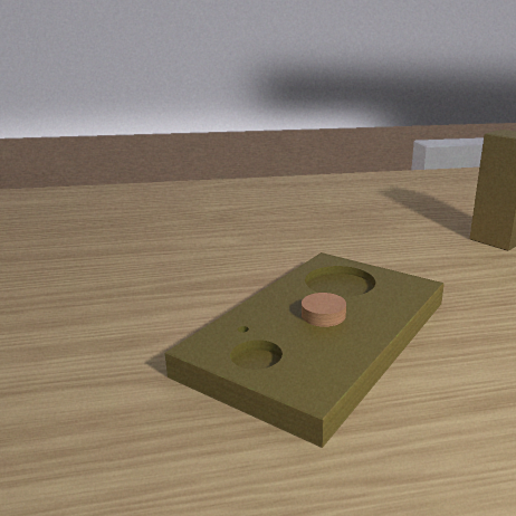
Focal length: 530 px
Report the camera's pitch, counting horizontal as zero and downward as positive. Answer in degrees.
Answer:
About 23 degrees.
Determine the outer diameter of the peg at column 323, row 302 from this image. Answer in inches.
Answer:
About 1 inch.
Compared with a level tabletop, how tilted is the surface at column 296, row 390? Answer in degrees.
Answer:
About 0 degrees.
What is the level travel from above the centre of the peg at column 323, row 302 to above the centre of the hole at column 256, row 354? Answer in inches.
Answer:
About 2 inches.
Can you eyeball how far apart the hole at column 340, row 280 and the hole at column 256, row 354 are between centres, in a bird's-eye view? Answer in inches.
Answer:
About 4 inches.
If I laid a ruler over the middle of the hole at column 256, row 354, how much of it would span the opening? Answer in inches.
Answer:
About 1 inch.
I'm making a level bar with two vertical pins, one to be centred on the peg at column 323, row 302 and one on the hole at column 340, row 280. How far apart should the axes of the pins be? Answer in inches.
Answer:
About 2 inches.
